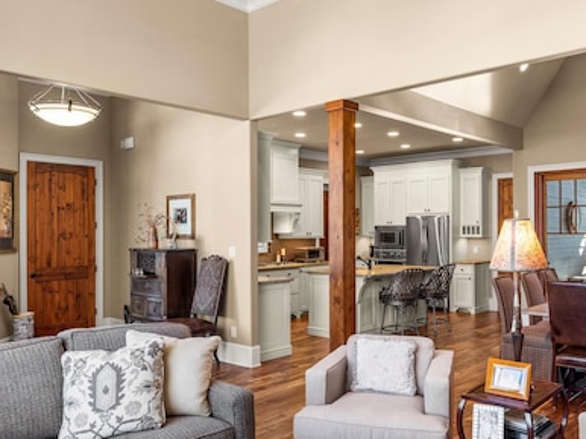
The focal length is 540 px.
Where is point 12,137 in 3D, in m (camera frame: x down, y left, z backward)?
(-0.95, 3.20, -6.43)

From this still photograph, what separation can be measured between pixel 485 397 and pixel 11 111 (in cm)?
602

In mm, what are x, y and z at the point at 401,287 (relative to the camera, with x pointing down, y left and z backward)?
(821, -1319, -6384)

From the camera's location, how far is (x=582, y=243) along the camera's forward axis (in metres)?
7.05

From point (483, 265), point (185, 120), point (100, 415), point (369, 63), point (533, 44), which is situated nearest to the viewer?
point (100, 415)

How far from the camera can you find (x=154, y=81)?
449 centimetres

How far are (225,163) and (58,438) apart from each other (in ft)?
11.5

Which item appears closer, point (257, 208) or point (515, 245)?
point (515, 245)

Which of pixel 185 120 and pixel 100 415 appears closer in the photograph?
pixel 100 415

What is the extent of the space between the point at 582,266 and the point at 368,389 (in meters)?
5.40

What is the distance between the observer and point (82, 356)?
2.61 m

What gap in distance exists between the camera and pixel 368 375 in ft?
10.0

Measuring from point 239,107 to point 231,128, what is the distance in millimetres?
383

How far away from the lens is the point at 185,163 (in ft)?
20.3

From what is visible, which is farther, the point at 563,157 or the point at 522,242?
the point at 563,157

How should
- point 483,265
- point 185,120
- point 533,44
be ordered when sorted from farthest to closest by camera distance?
point 483,265 > point 185,120 > point 533,44

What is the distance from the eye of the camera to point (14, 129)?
6458 millimetres

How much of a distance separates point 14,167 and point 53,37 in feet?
10.0

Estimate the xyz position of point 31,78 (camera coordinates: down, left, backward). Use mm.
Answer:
(-996, 1826, -3908)

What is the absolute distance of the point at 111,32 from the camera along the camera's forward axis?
424 cm

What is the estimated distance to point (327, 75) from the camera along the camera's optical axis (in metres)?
4.47

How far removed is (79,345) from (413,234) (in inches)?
265

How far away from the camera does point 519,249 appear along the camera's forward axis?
9.04ft
